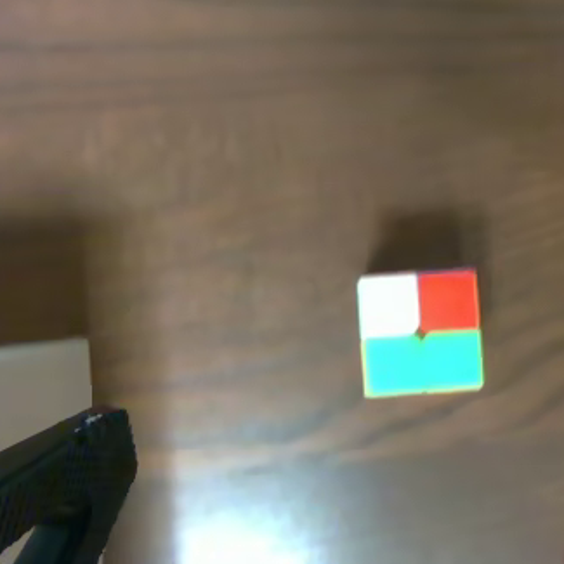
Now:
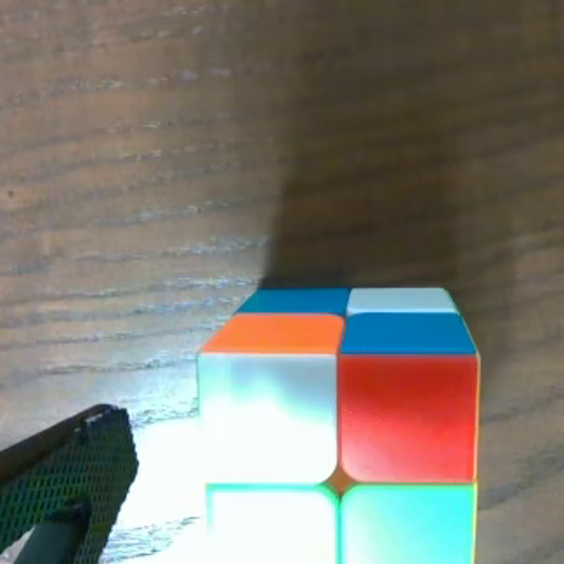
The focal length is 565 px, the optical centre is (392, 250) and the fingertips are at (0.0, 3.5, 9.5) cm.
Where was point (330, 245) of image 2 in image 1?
[399, 257]
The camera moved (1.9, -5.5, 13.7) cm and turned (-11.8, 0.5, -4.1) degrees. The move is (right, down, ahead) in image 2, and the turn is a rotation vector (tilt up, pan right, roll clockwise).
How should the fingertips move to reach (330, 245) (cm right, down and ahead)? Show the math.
Match in image 1: (399, 257)
Lens distortion: small
Corrected for the turn = (399, 257) rotated by (11.8, -0.5, 4.1) degrees = (398, 140)
Disparity in y = 140 - 245 = -105 px
Pixels from centre = 140 - 250 = -110 px
Depth = (focal length · move down - pixels from centre · move ahead) / disparity = (565 · (-5.5) - (-110) · 13.7) / (-105) = (-3107.5 - (-1507)) / (-105) = -1600.5 / (-105) = 15.2 cm
Right of the camera = (x - centre x) · depth / focal length = (330 - 392) · 15.2 / 565 = -1.7 cm
Down from the camera = (y - centre y) · depth / focal length = (245 - 250) · 15.2 / 565 = -0.1 cm
Offset = (right, down, depth) - fingertips = (-1.7, -0.1, 15.2) - (0.0, 3.5, 9.5) = (-1.7, -3.6, 5.7) cm
Would the fingertips close on that exact spot? no
